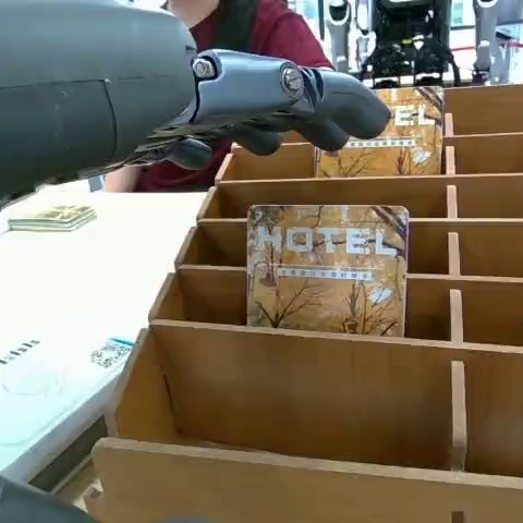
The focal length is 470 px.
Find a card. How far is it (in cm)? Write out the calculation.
Location: (325, 250)
Endpoints: (247, 268), (405, 271)
Size in pixels = √((405 − 247)² + (271 − 268)²) = 158 px
True size ≈ 5.3 cm
Depth = focal length × true size ÷ size in pixels = 470 × 5.3 ÷ 158 = 15.8 cm
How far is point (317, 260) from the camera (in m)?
0.156
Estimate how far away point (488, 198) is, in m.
0.170
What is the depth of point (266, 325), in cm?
16.3
